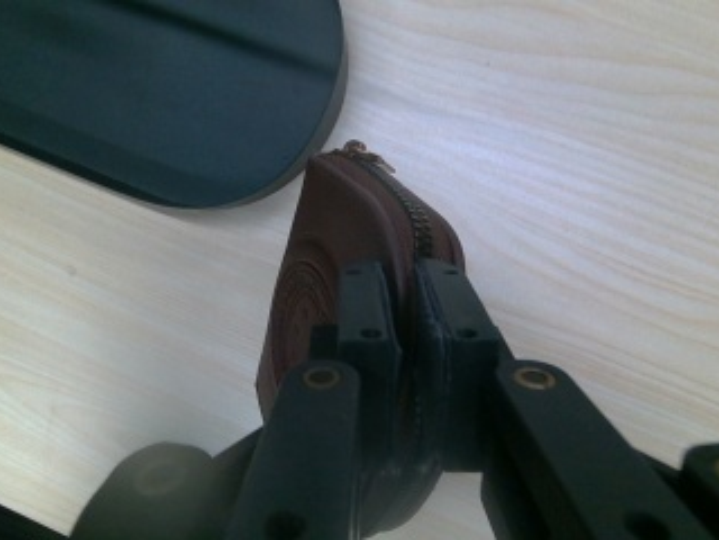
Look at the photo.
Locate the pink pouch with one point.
This image doesn't seem to have a pink pouch in it.
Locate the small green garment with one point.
There isn't a small green garment in this view.
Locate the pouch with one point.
(329, 239)
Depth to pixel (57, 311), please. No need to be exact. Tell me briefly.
Looks like 11in.
